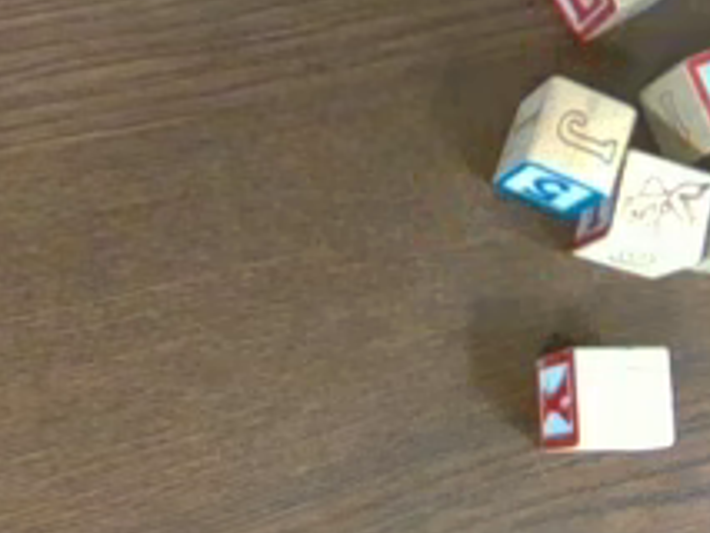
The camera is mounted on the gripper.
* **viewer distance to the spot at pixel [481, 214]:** 0.38 m
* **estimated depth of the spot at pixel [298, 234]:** 0.36 m
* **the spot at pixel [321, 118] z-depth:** 0.37 m
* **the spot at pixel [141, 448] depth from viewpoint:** 0.33 m
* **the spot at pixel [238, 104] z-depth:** 0.36 m
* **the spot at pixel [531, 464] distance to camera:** 0.36 m
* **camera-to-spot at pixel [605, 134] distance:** 0.36 m
